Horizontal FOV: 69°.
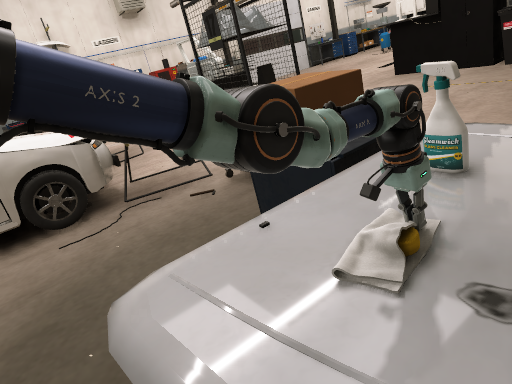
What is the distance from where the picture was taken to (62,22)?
1094.7cm

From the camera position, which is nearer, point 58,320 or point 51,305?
point 58,320

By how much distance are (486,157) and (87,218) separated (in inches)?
160.01

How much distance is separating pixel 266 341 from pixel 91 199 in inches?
189.86

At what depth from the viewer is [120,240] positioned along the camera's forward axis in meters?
3.34

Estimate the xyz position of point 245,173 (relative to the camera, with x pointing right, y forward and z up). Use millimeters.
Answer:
(-122, 4308, 215)

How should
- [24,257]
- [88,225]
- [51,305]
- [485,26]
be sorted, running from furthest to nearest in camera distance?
[485,26] → [88,225] → [24,257] → [51,305]

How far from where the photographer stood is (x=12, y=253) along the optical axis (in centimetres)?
369.1

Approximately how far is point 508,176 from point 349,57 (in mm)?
17203

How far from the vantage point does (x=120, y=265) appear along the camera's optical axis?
2.88 m

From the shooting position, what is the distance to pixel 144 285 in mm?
782

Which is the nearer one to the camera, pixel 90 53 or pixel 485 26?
pixel 485 26

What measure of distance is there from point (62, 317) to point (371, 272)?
2379mm

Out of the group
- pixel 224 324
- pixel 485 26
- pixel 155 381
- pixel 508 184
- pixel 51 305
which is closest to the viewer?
pixel 155 381

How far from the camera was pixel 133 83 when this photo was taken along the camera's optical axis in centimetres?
31.4

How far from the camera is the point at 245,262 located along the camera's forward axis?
0.77 m

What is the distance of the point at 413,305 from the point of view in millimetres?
543

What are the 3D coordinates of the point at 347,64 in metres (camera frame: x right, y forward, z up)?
(3.386, 13.729, 4.718)

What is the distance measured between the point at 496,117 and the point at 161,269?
4.38 metres

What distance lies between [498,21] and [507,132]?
23.692ft

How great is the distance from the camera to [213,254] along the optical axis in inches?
32.67

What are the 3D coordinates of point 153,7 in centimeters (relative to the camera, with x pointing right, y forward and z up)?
(-341.1, 1234.5, 614.0)

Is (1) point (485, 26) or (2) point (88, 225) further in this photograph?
(1) point (485, 26)
